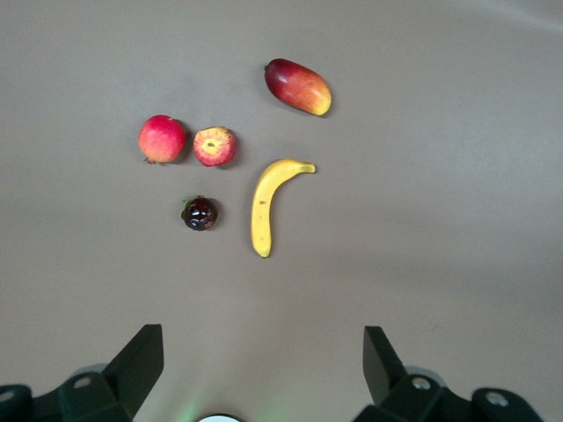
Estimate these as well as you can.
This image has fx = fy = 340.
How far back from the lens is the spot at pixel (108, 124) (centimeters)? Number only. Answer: 61.9
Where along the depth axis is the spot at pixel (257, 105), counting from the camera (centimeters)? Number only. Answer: 60.1
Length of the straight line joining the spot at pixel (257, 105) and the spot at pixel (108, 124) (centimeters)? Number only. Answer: 27.5
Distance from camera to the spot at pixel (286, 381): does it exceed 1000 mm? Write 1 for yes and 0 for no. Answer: 0
